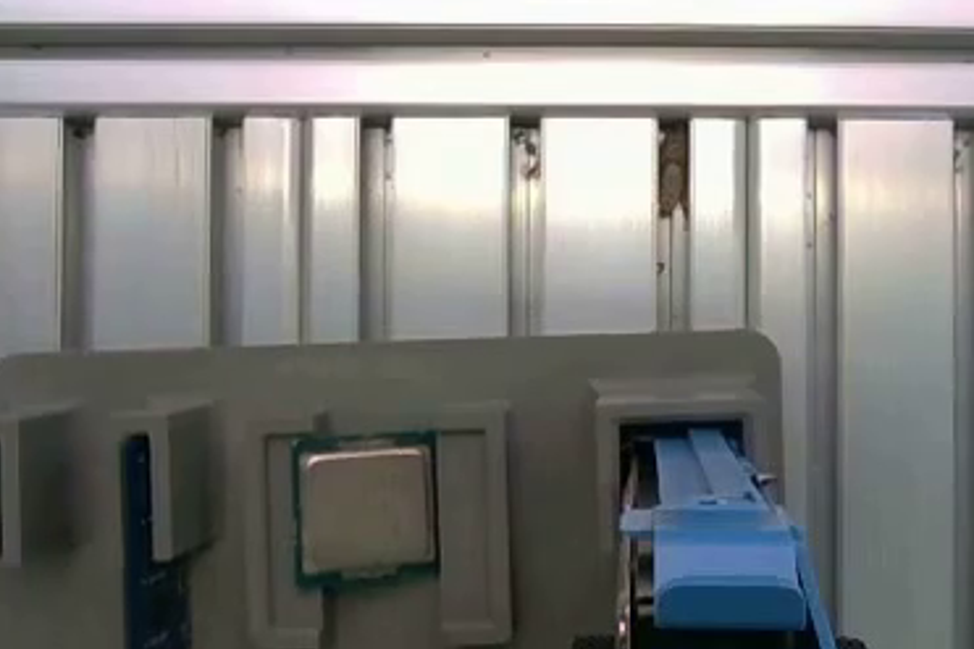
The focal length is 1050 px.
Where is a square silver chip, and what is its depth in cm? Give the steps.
Pixel: (363, 490)
Edge pixels: (362, 442), (368, 576)
Size in the image = sqrt((368 - 362)**2 + (576 - 442)**2) = 134 px
Physical size ~ 3.4 cm
Depth = focal length * physical size / size in the image = 1050 * 3.4 / 134 = 26.6 cm
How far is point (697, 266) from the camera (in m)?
0.281
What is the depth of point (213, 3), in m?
0.277
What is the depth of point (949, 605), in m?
0.280
